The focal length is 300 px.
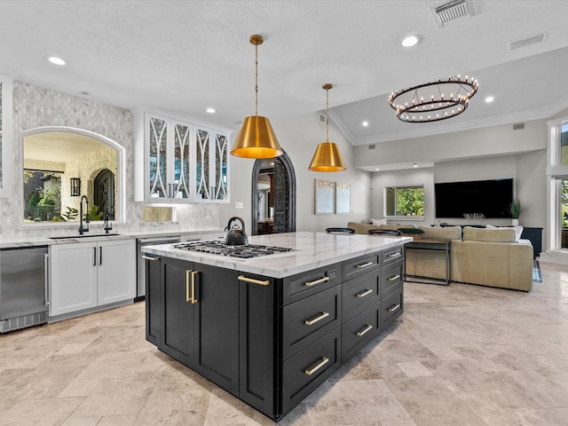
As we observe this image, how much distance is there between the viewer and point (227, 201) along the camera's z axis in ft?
17.2

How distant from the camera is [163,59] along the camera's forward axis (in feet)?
9.56

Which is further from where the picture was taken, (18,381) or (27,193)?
(27,193)

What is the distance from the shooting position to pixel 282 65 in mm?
3059

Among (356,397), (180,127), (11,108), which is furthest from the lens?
(180,127)

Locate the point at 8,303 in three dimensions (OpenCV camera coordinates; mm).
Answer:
(-2650, 866, 2910)

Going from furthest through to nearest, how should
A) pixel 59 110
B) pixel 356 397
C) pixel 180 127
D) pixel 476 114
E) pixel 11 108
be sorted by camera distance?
pixel 476 114, pixel 180 127, pixel 59 110, pixel 11 108, pixel 356 397

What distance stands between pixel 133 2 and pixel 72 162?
2.68m

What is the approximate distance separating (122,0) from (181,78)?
125 cm

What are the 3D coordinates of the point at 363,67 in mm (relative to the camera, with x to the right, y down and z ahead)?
(822, -1510, 3131)

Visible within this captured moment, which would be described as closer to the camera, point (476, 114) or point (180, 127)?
point (180, 127)

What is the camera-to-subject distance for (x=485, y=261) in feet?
15.0

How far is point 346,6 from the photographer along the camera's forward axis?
85.8 inches

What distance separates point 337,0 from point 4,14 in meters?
2.42

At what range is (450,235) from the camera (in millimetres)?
4855

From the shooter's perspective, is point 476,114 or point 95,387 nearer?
point 95,387

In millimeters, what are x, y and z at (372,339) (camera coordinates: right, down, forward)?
(765, 1096, 2623)

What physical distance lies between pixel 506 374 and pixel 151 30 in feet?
12.4

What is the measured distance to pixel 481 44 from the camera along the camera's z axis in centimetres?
267

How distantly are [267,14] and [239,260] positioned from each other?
6.00 feet

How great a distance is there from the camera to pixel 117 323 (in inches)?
126

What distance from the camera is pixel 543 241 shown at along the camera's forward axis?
6.95 meters

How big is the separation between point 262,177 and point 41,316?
7.91 m
